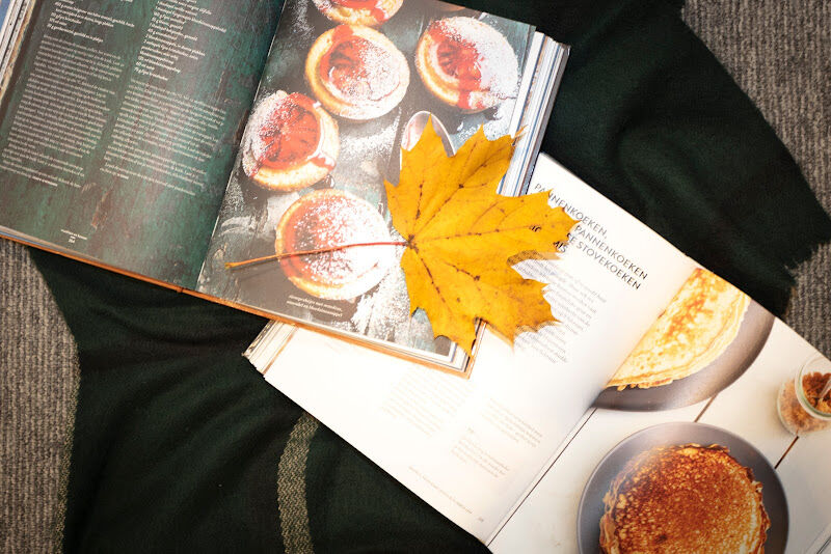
Along the camera's viewing axis, the maple leaf stem seen at (x=311, y=253) is 52cm out.
In camera coordinates, the yellow maple leaf seen at (x=471, y=238) has a depth of 51cm.
The point at (x=158, y=86) is at a depth of 53cm.
The distance between the camera and the point at (x=810, y=458) comes out to 51cm.
Measured from the camera, the point at (x=268, y=398) is 55cm away.
The straight-line distance between the maple leaf stem seen at (x=311, y=253) and the yellow maple leaf seen at (x=471, y=238) is 10cm.
Looking through the camera, the point at (x=85, y=117) is about 53cm away.
